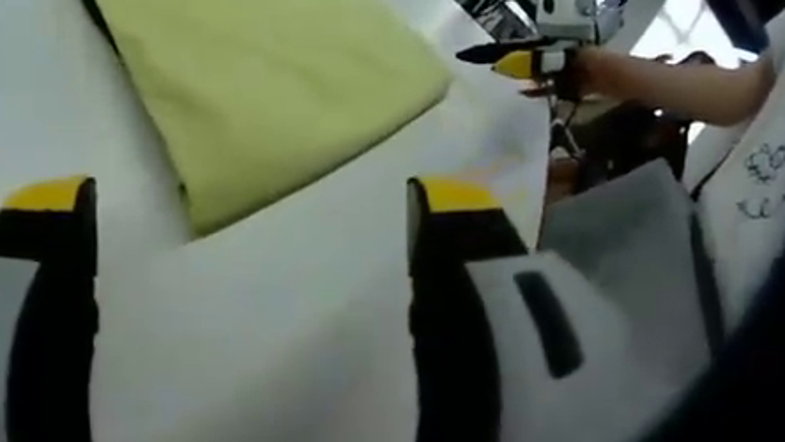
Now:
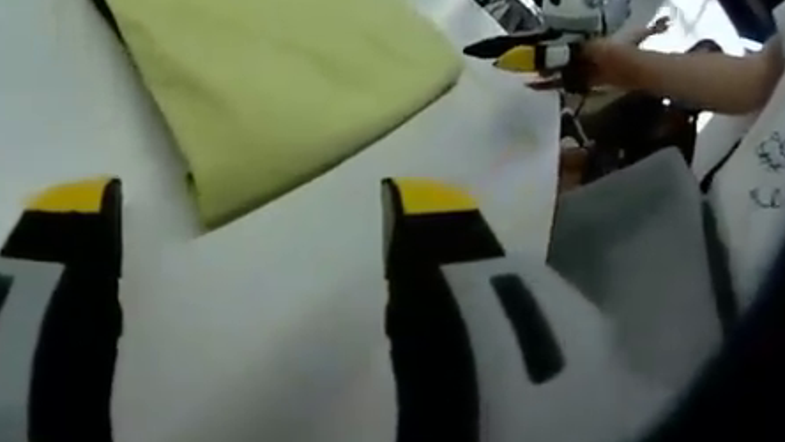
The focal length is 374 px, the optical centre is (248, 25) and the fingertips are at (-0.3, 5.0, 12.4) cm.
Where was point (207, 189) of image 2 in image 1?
[198, 200]
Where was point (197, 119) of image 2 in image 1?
[189, 131]
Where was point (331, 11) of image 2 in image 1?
[322, 25]
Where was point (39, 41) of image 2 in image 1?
[37, 51]
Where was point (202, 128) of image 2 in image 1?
[194, 140]
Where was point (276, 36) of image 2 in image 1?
[268, 50]
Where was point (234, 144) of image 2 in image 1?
[225, 156]
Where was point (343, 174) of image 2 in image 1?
[328, 186]
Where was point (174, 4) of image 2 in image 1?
[169, 17]
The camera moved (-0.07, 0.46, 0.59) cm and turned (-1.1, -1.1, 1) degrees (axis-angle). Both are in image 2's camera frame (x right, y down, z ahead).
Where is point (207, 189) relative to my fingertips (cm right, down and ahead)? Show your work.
In image 1: (198, 200)
Lens distortion: too large to triangulate
Depth ≈ 14.8 cm
Right of the camera ≈ -1.8 cm
Down from the camera ≈ 7.0 cm
From the fingertips = (right, down, depth) − fingertips = (-1.8, 7.0, 14.8) − (-0.3, 5.0, 12.4) = (-1.5, 2.0, 2.4) cm
Between the fingers? no
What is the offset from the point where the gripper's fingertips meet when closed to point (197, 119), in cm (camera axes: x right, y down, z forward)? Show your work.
In image 1: (189, 131)
Lens distortion: small
Without the rotation = (189, 131) rotated by (1.1, 1.1, -1) degrees = (198, 124)
Parallax in y = 124 − 119 = 5 px, too small to triangulate
Depth ≈ 17.3 cm
Right of the camera ≈ -2.4 cm
Down from the camera ≈ 4.5 cm
From the fingertips = (right, down, depth) − fingertips = (-2.4, 4.5, 17.3) − (-0.3, 5.0, 12.4) = (-2.1, -0.5, 4.9) cm
Between the fingers? no
